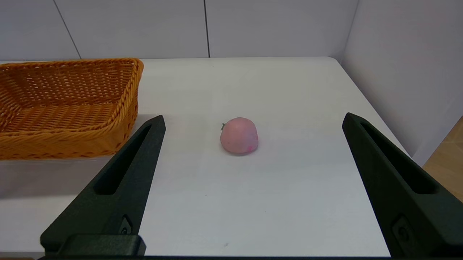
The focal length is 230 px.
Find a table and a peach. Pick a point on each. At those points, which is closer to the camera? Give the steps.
Table: at (289, 83), depth ≈ 54.5 cm
Peach: at (239, 136), depth ≈ 33.9 cm
Depths: 33.9 < 54.5
Closer: peach
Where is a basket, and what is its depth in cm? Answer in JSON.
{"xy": [65, 108], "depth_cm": 43.9}
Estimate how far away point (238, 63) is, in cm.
64.5
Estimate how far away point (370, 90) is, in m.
0.534
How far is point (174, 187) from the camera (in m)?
0.316
